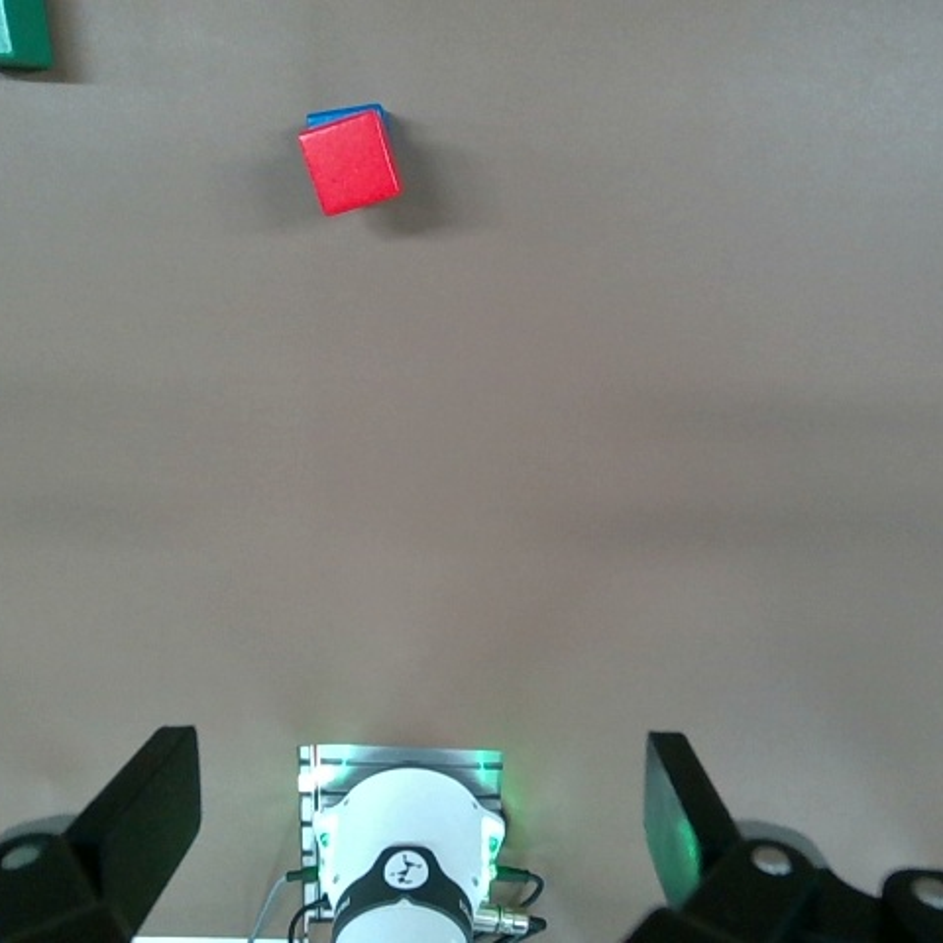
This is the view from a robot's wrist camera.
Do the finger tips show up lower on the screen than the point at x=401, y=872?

no

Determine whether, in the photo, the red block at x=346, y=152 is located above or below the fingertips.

above

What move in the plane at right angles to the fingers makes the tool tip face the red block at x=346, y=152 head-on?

0.066 m to the left and 0.218 m up

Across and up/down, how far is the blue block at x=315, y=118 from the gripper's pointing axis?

0.093 m to the left and 0.250 m up

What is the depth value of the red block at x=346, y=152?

0.454 m

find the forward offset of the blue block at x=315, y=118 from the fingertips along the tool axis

0.357 m

